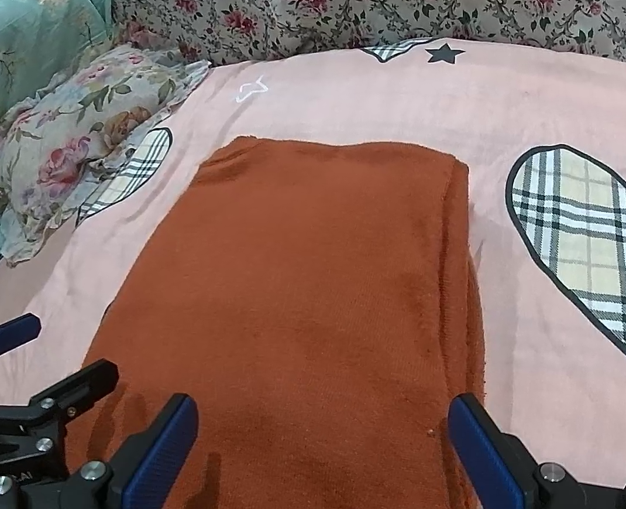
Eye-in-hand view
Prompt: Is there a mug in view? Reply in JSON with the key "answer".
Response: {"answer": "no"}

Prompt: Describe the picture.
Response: A folded rust-orange cloth lies on a pink patterned sheet, with floral fabrics behind it and black and blue gripper parts in the foreground.

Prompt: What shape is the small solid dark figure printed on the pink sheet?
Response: A five-pointed star

Prompt: What is the distance between the camera and the spot @ column 314, row 324 (centimeters)?
Response: 15.7

